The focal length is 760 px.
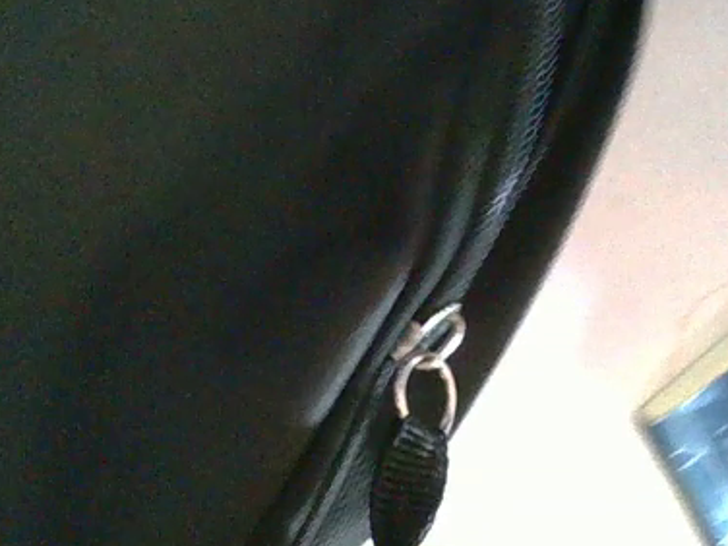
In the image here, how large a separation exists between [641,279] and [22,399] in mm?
161

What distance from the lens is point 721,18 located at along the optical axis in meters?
0.213

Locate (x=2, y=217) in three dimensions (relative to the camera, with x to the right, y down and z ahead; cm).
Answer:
(-7.5, -1.1, 16.2)

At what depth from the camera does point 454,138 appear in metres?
0.178

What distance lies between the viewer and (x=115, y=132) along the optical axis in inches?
6.56

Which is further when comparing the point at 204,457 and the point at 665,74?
the point at 665,74

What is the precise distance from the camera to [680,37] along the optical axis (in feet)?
0.686

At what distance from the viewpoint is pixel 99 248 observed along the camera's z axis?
16.7cm

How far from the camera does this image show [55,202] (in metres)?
0.164

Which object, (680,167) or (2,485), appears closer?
(2,485)

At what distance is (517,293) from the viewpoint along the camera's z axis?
194 mm

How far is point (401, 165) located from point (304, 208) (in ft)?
0.082

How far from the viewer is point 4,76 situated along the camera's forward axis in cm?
16.1

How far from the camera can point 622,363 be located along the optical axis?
212 mm

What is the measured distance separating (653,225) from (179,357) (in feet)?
0.437

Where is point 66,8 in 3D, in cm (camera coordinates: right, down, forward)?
(-6.2, -5.5, 16.4)

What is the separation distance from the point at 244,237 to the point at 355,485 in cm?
6.1

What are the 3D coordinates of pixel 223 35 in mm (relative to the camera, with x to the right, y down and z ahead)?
(-31, -53, 173)

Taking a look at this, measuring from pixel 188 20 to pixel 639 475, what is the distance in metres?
0.172

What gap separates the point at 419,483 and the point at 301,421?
0.077 metres
